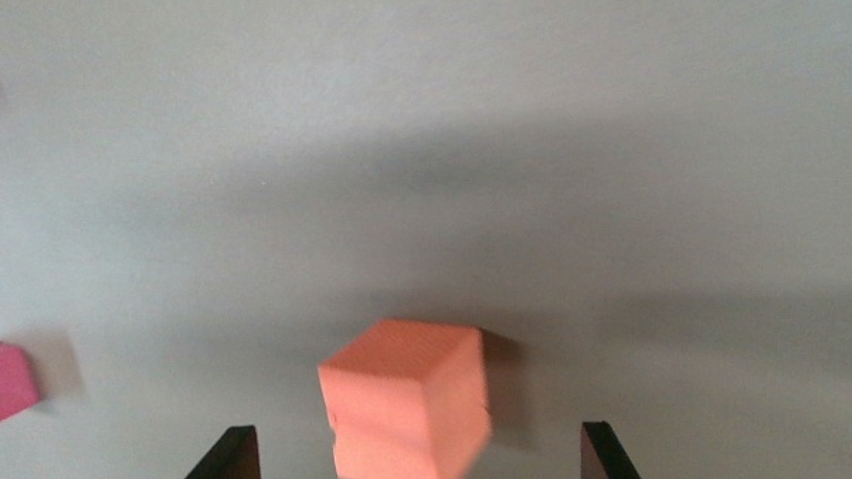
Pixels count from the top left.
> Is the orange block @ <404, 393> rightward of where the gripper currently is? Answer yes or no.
No.
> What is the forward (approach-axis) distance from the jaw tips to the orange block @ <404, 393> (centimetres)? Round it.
7cm.
